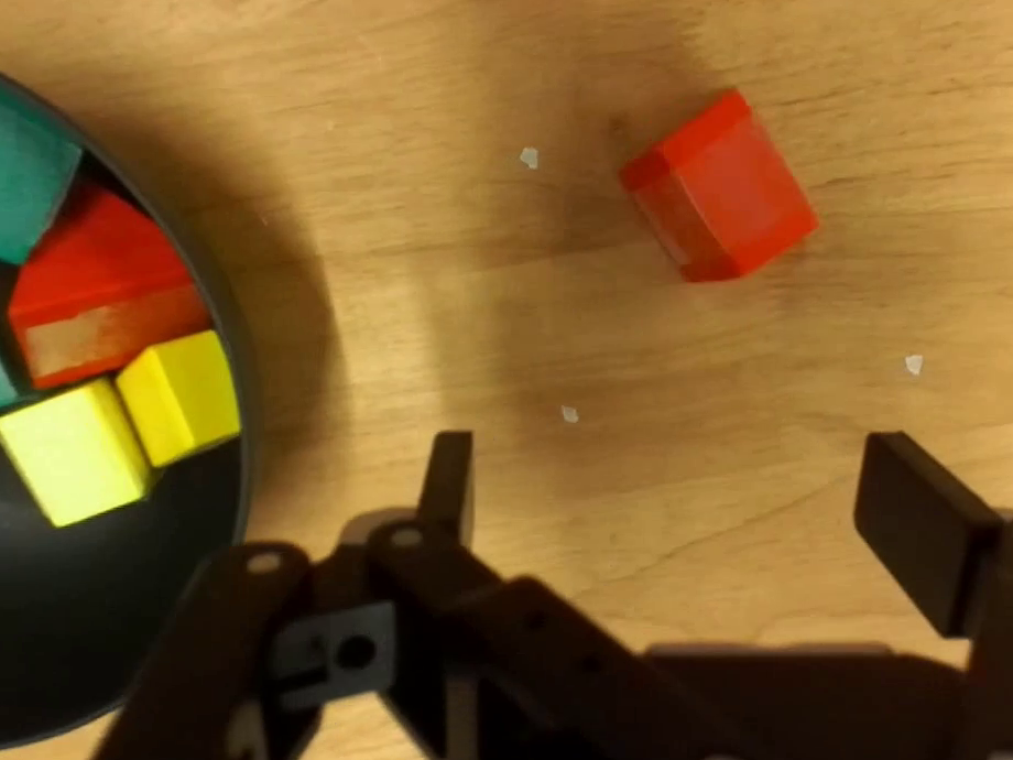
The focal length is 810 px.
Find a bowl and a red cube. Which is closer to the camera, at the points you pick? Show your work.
Bowl: pixel (22, 628), depth ≈ 23.5 cm
Red cube: pixel (721, 192), depth ≈ 19.7 cm
Compare the depths: 19.7 < 23.5
Answer: red cube
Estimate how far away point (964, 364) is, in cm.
24.5
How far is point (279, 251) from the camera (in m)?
0.23
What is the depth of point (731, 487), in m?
0.26
